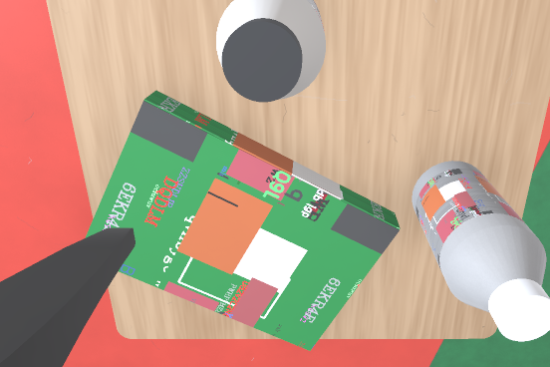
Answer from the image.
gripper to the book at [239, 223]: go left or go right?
left
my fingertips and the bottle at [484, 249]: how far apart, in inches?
6.6
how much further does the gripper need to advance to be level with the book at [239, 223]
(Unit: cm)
19.8
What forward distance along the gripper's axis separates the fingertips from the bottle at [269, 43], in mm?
80
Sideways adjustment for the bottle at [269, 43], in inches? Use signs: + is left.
1.1
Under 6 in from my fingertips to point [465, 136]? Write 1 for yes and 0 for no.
0
